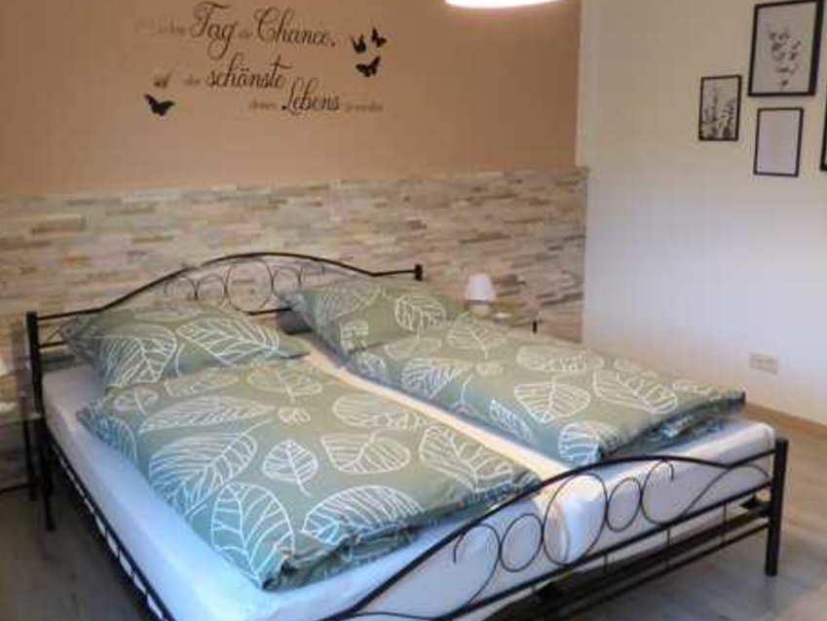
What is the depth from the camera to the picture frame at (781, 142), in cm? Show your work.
Opposite edges: (778, 107), (778, 176)
Actual span across the line of sight ≈ 33.1 cm
Span in pixels = 176 - 107 = 69 px
Focal length ≈ 780 px
Depth = focal length · actual span / span in pixels = 780 · 33.1 / 69 = 374.2 cm
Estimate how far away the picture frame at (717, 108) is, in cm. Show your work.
Opposite edges: (721, 75), (718, 142)
Actual span across the line of sight ≈ 34.1 cm
Span in pixels = √((721 - 718)² + (142 - 75)²) = 67 px
Depth = focal length · actual span / span in pixels = 780 · 34.1 / 67 = 397.0 cm
